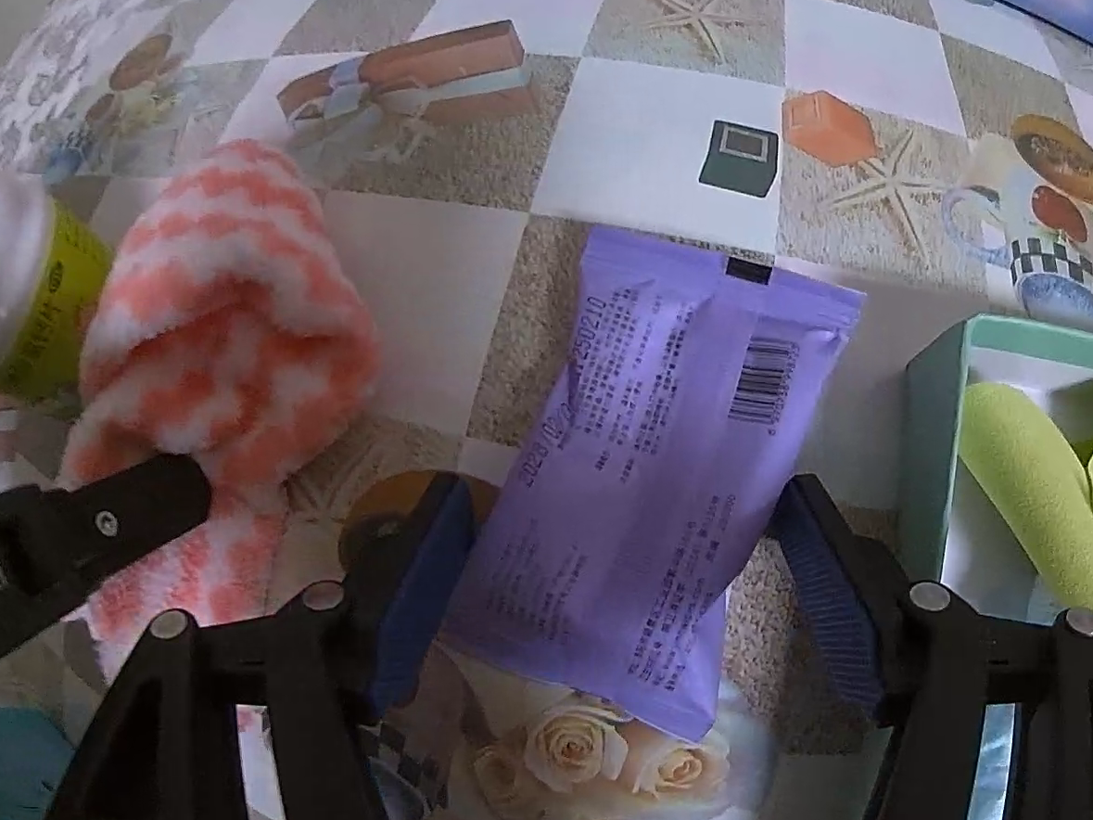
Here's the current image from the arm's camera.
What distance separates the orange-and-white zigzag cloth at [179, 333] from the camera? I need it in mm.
96 millimetres.

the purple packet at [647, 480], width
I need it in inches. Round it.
Just about 2 inches.

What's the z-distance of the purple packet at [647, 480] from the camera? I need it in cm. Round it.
The depth is 11 centimetres.

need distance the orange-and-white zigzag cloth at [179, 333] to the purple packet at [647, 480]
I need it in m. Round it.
About 0.11 metres, straight-line.

